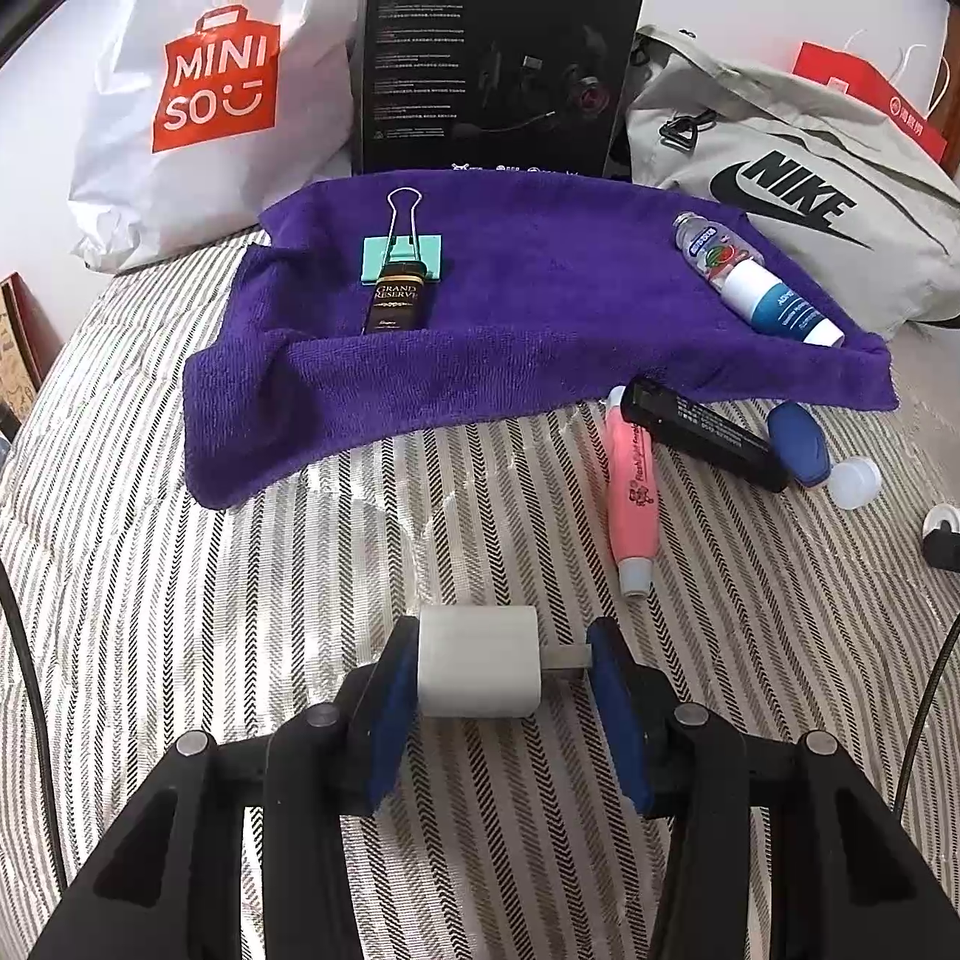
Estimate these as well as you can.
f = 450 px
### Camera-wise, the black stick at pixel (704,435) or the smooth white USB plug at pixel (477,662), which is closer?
The smooth white USB plug is closer to the camera.

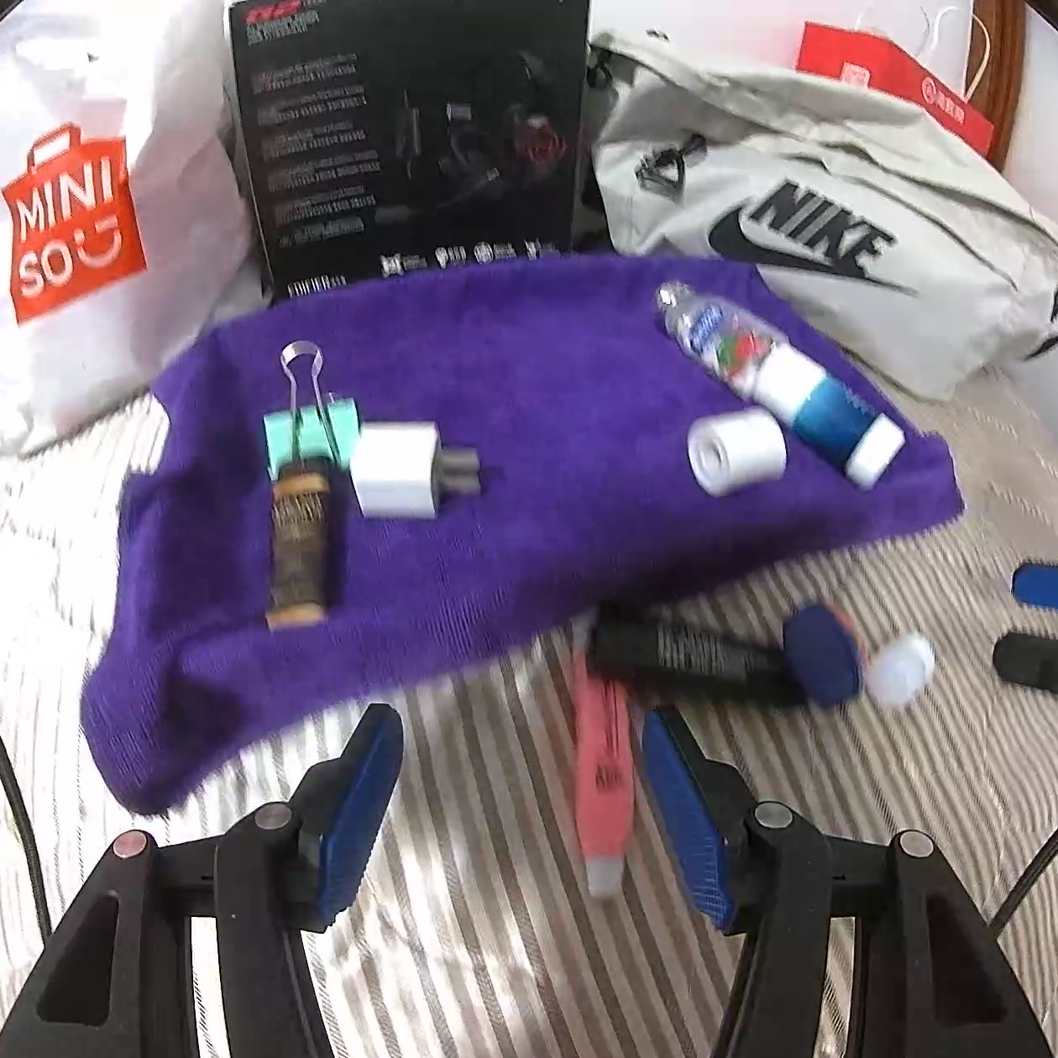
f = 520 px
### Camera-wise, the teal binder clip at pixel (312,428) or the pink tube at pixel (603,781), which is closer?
The pink tube is closer to the camera.

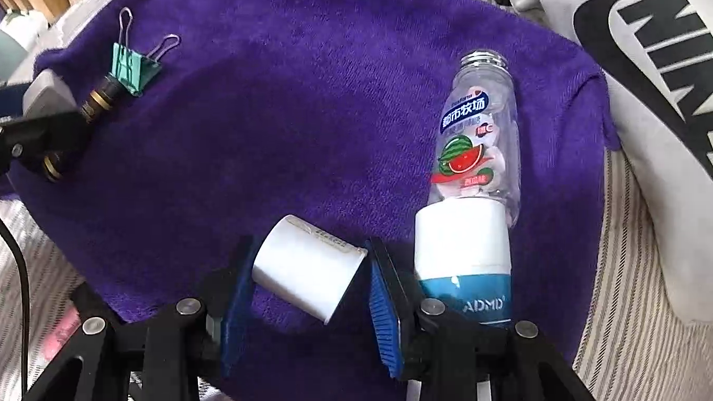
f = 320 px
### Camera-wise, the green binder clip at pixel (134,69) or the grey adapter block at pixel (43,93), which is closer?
The grey adapter block is closer to the camera.

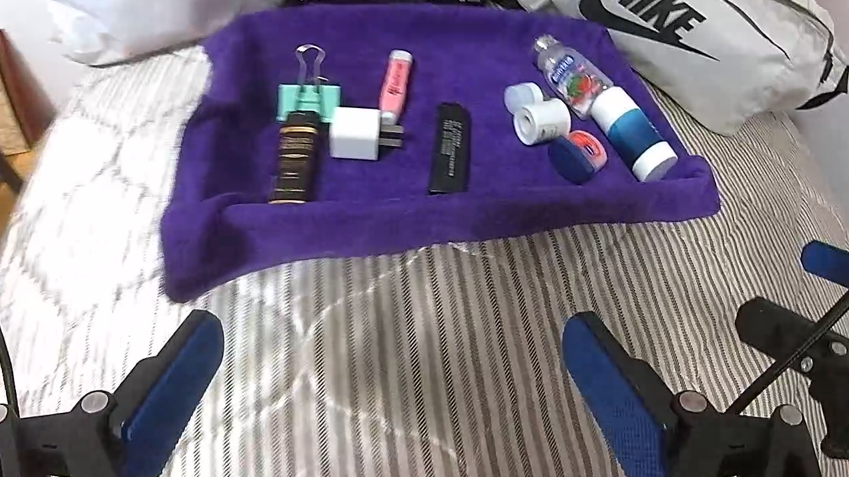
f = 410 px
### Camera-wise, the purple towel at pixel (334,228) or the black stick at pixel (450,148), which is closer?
The purple towel is closer to the camera.

